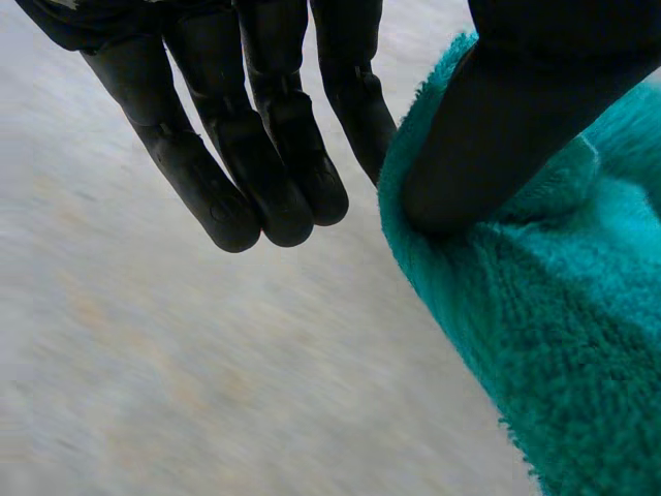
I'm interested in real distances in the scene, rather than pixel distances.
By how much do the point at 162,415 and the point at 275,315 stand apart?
183mm

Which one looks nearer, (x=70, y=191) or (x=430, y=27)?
(x=70, y=191)

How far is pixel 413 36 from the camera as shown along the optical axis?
0.683 meters

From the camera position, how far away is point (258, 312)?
1.786 feet

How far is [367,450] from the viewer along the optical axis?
1.705 feet

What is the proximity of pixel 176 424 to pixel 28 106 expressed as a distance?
0.475 meters

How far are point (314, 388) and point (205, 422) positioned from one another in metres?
0.142

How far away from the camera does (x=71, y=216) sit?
533 mm

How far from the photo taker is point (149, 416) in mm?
494

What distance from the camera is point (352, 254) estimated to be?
0.582 m

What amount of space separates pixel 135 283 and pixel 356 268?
296mm

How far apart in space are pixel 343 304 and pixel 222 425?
21.8cm

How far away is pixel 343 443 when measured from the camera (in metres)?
0.518

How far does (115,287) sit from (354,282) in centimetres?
31.6

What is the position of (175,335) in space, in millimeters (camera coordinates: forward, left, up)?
(521, 202, -108)

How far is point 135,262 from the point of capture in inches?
20.99

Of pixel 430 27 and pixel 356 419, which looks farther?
pixel 430 27

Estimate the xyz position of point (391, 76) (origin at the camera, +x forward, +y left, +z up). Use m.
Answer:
(0.664, -0.099, 0.287)

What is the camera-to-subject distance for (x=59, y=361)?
49.1cm

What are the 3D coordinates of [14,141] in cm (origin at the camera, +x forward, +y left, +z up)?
(54.3, 42.7, 14.9)

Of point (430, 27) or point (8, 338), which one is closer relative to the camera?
point (8, 338)
